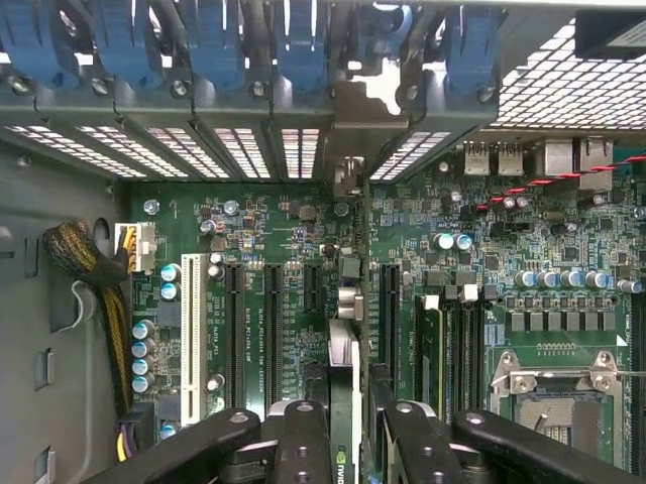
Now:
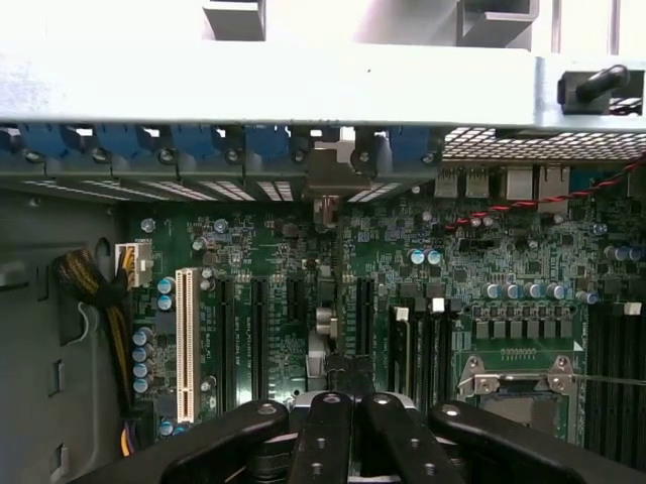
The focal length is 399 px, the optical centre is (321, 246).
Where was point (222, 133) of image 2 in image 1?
[246, 62]
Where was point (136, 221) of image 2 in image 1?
[139, 202]
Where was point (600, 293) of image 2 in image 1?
[643, 283]
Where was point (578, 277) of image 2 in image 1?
[619, 265]
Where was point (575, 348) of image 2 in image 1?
[619, 343]
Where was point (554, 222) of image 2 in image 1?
[594, 203]
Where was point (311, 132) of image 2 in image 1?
[349, 64]
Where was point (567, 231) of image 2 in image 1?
[606, 215]
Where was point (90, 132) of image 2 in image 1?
[90, 59]
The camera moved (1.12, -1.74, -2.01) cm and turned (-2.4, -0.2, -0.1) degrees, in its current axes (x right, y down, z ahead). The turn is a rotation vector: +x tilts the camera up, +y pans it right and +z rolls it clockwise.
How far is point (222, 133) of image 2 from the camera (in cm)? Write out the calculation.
In image 1: (246, 62)
Lens distortion: small
With the camera's turn undone = (246, 62) rotated by (2.4, 0.2, 0.1) degrees = (246, 41)
Parallax in y = 41 - 133 = -92 px
Pixels from centre = 41 - 246 = -205 px
Depth = (focal length · move down - pixels from centre · move ahead) / parallax = (399 · (-1.74) - (-205) · (-2.01)) / (-92) = (-694.26 - 412.05) / (-92) = -1106.31 / (-92) = 12.0 cm
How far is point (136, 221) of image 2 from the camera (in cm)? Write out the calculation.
In image 1: (139, 202)
Lens distortion: small
With the camera's turn undone = (139, 202) rotated by (2.4, 0.2, 0.1) degrees = (140, 185)
Parallax in y = 185 - 221 = -36 px
Pixels from centre = 185 - 246 = -61 px
Depth = (focal length · move down - pixels from centre · move ahead) / parallax = (399 · (-1.74) - (-61) · (-2.01)) / (-36) = (-694.26 - 122.61) / (-36) = -816.87 / (-36) = 22.7 cm
